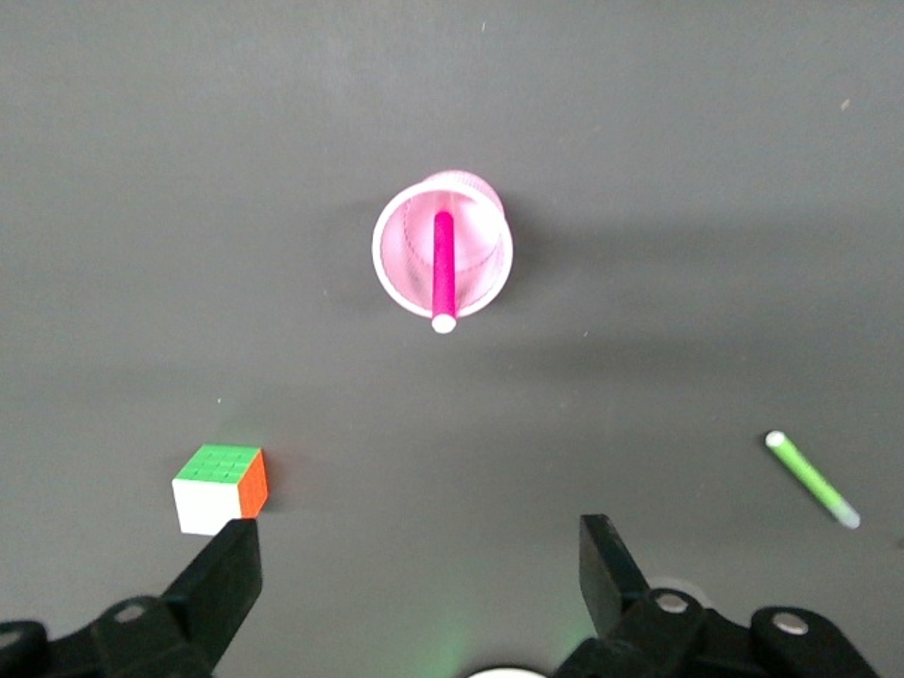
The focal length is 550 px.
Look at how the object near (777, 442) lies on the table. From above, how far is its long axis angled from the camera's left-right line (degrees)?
44°
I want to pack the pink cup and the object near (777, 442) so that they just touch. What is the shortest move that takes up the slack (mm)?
296 mm
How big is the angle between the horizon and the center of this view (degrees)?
67°
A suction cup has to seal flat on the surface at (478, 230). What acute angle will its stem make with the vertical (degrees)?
2°
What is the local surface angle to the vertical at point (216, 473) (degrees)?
0°
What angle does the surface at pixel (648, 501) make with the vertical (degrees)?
90°
